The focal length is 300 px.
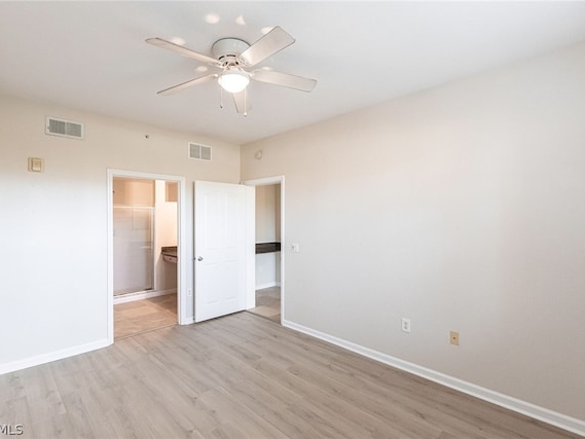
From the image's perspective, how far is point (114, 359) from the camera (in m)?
2.98

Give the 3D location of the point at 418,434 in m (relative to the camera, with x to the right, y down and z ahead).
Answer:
(0.84, 1.44, 2.04)

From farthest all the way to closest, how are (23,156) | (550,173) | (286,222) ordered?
(286,222), (23,156), (550,173)

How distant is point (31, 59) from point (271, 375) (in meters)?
3.22

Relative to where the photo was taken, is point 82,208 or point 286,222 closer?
point 82,208

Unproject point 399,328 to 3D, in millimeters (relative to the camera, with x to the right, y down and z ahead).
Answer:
(1039, 1066, 2966)

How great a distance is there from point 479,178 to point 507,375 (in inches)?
61.0

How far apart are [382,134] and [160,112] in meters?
2.41

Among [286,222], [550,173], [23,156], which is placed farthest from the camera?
[286,222]

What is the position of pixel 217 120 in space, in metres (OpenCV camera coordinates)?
(-0.91, -1.19, 3.55)

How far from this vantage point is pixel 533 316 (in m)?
2.28

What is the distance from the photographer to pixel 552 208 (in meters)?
2.20

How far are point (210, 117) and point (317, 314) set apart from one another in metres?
2.68

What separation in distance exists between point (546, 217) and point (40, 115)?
453 centimetres

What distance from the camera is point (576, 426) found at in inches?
83.2

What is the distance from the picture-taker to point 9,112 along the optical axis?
8.89 ft

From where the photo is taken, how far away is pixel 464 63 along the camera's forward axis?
2.34 m

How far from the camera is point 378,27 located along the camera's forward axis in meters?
1.88

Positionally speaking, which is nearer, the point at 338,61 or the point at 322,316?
the point at 338,61

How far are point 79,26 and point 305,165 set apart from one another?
255 centimetres

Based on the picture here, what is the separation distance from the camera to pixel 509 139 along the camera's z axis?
2.37 m

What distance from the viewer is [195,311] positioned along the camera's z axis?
4.04 metres

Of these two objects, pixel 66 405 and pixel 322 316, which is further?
pixel 322 316
